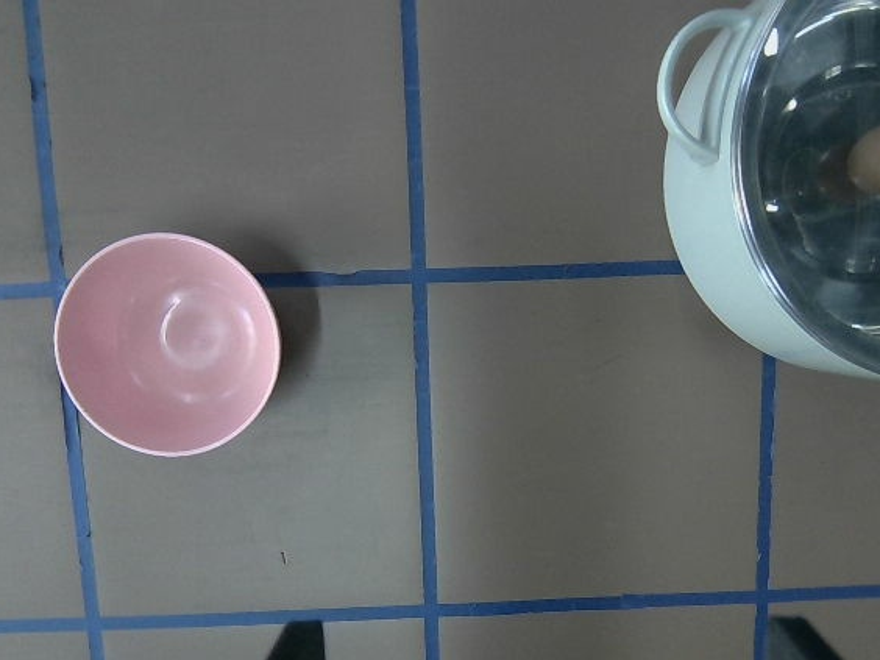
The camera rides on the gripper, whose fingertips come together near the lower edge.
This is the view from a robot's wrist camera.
Q: State the up/down offset of the lid located at (860, 217) from the gripper's pointing line in the gripper's own frame.
A: up: 4.9 inches
Q: I'm aiming for the lid located at (860, 217): left or right from here?
A: right
Q: Tell me the distance from the viewpoint to the lid located at (860, 217).
A: 17.6 inches
